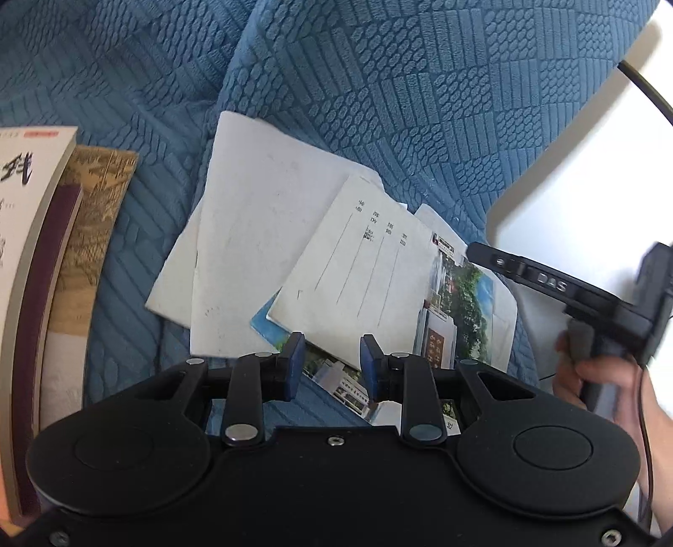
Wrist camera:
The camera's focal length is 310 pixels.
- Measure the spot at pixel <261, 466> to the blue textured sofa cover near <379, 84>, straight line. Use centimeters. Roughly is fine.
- 30 centimetres
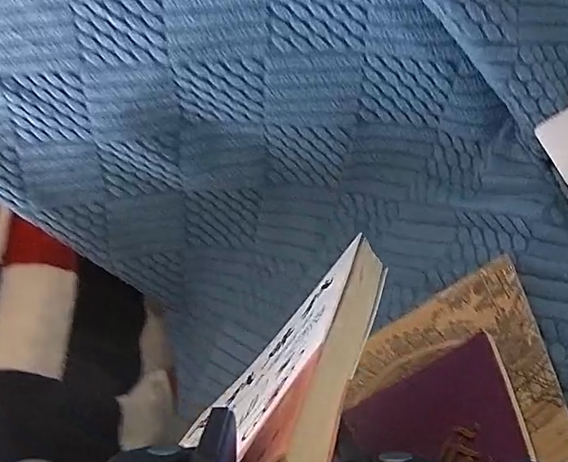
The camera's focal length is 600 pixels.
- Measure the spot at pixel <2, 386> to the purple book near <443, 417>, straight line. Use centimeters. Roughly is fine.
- 33 centimetres
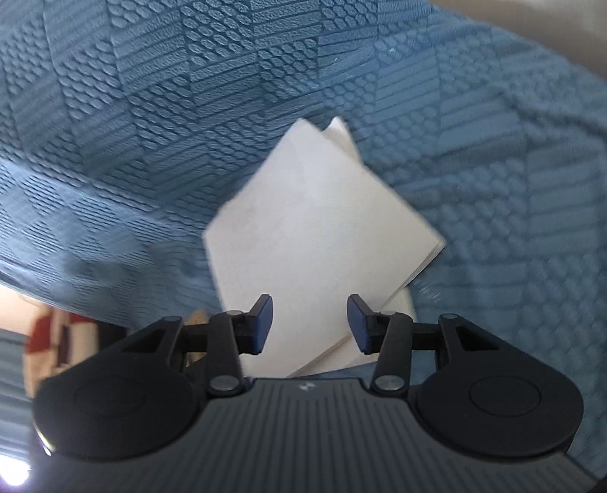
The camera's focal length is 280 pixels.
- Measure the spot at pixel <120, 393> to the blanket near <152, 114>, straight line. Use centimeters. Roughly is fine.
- 25 centimetres
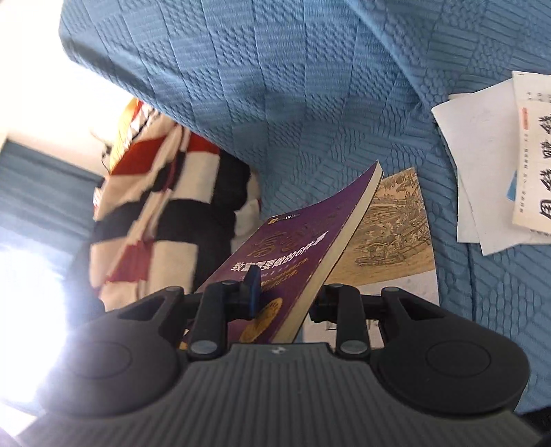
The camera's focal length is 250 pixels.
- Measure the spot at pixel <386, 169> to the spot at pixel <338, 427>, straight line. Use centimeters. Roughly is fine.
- 32 centimetres
